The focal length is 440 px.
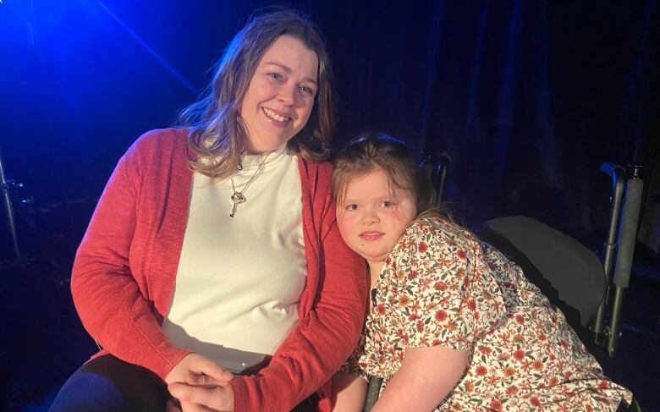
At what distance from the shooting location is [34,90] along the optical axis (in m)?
2.80

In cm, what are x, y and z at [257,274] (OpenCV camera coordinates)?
(-17, 16, 103)

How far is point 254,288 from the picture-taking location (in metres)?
1.02

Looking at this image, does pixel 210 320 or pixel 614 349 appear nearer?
pixel 210 320

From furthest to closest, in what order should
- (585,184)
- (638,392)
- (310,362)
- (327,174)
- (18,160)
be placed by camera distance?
(18,160) > (585,184) > (638,392) > (327,174) > (310,362)

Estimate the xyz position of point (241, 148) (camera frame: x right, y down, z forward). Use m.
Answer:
(-0.24, -0.15, 1.16)

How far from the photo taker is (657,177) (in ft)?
6.86

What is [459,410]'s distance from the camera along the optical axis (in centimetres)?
104

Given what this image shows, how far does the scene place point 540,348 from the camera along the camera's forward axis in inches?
40.0

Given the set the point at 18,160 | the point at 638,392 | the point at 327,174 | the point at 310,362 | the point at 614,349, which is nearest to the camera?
the point at 310,362

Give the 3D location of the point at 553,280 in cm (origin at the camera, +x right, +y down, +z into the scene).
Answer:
(63, 21, 123)

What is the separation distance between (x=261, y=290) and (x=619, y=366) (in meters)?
1.70

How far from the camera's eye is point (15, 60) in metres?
2.72

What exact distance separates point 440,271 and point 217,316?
515mm

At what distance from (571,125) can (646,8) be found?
0.52 meters

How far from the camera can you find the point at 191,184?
1078 mm

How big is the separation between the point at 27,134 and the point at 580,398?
10.7ft

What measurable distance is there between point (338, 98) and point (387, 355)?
0.74 metres

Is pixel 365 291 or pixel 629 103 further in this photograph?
pixel 629 103

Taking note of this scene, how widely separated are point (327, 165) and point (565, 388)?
0.81m

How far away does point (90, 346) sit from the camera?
6.43ft

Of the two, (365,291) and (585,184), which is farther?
(585,184)

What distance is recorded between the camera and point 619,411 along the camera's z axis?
1029 millimetres
